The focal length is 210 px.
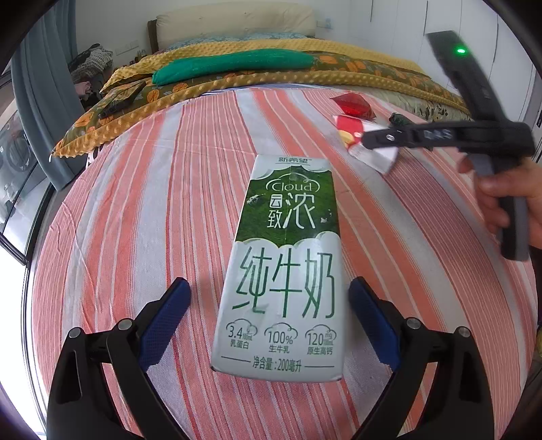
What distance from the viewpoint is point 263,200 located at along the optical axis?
0.102 meters

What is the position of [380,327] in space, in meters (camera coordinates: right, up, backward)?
(0.047, -0.043, -0.072)

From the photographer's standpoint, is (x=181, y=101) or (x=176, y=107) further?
(x=181, y=101)

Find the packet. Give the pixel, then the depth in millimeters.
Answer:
(349, 130), 180 millimeters

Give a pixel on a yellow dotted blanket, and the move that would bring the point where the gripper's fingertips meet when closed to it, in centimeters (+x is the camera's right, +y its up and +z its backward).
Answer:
(271, 80), offset (0.2, 34.1, -22.4)

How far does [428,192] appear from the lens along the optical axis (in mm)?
169

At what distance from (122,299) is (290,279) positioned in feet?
0.370

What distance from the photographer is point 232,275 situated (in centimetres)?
8.0

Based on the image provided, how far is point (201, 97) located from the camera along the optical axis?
11.54 inches

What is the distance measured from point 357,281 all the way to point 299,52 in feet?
1.614

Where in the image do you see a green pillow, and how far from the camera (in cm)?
(233,64), 30.7 cm

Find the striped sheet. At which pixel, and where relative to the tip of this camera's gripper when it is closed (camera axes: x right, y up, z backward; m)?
(152, 203), offset (-0.099, 0.055, -0.024)

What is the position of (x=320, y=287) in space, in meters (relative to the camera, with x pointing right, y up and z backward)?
(0.019, -0.023, -0.075)

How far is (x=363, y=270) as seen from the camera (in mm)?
122

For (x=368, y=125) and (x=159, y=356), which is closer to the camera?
(x=159, y=356)

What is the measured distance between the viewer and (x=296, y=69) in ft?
1.191

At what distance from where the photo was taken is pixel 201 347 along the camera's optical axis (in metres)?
0.094

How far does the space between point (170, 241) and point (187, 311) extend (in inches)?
2.08

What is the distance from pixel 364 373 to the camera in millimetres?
84

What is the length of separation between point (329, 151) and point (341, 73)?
387mm

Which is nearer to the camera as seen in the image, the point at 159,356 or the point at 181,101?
the point at 159,356
